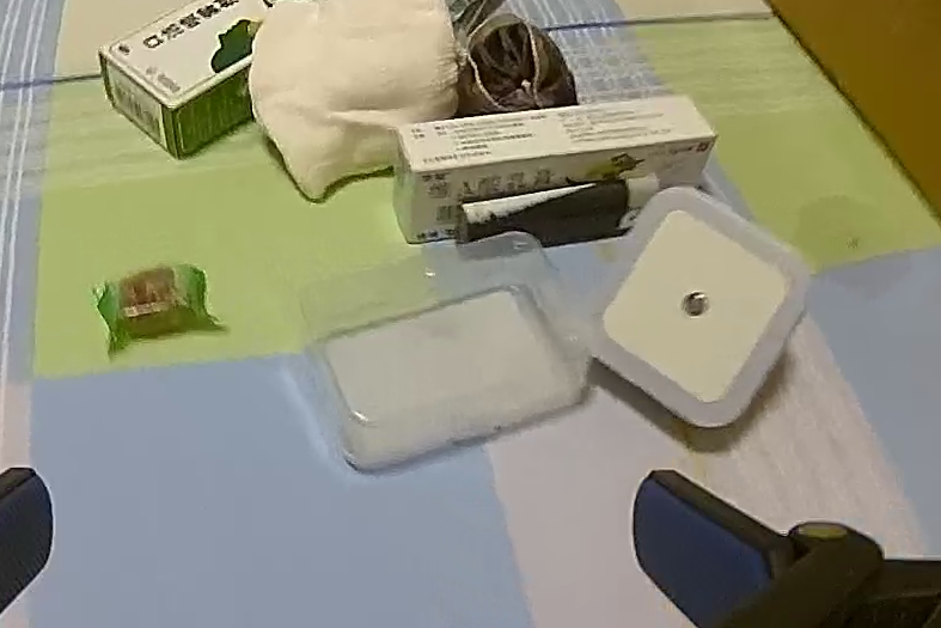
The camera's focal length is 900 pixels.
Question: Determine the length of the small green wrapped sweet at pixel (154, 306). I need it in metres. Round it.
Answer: 0.04

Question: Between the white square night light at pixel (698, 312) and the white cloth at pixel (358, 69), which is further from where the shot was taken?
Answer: white cloth

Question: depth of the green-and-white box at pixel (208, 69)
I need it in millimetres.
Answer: 365

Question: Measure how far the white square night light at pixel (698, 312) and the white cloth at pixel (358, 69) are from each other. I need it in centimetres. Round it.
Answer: 16

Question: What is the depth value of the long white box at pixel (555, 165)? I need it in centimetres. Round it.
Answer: 32

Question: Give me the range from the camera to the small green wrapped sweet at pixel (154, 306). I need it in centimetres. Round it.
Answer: 30

